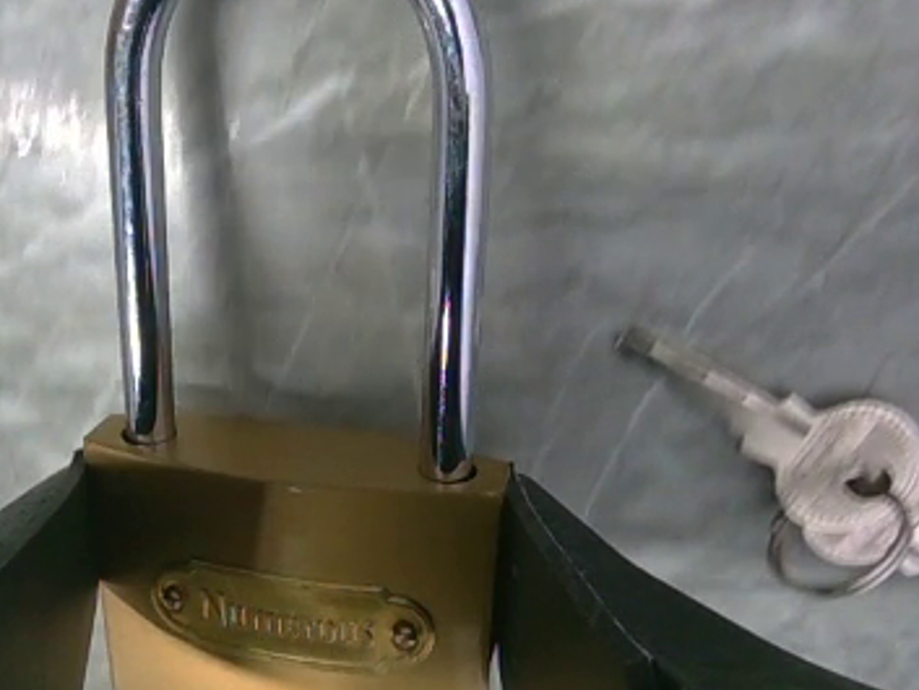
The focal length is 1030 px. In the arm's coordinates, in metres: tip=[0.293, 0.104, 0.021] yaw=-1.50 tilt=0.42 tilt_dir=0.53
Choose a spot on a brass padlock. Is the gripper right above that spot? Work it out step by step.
Brass padlock: at (298, 571)
Spot straight below the gripper: (295, 491)
Offset right in the picture ≈ 0.005 m
Offset up in the picture ≈ 0.001 m
Picture right, in the arm's axes = (cos(yaw), sin(yaw)) = (cos(-1.50), sin(-1.50)) = (0.071, -0.997)
Picture up, in the arm's axes = (-sin(yaw), cos(yaw)) = (0.997, 0.071)
Move = offset right · picture right + offset up · picture up = 0.005 · (0.071, -0.997) + 0.001 · (0.997, 0.071) = (0.001, -0.005) m
Target = tip + move = (0.293, 0.104) + (0.001, -0.005) = (0.294, 0.099) m
Distance to move = √(0.001² + (-0.005)²) = 0.005 m
Lined up (within 0.02 m)? 0.005 < 0.02, so yes
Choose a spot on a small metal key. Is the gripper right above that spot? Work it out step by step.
Small metal key: at (860, 485)
Spot straight below the gripper: (295, 491)
Offset right in the picture ≈ 0.079 m
Offset up in the picture ≈ 0.003 m
Picture right, in the arm's axes = (cos(yaw), sin(yaw)) = (cos(-1.50), sin(-1.50)) = (0.071, -0.997)
Picture up, in the arm's axes = (-sin(yaw), cos(yaw)) = (0.997, 0.071)
Move = offset right · picture right + offset up · picture up = 0.079 · (0.071, -0.997) + 0.003 · (0.997, 0.071) = (0.009, -0.079) m
Target = tip + move = (0.293, 0.104) + (0.009, -0.079) = (0.302, 0.025) m
Distance to move = √(0.009² + (-0.079)²) = 0.080 m
Lined up (within 0.02 m)? 0.080 ≥ 0.02, so no
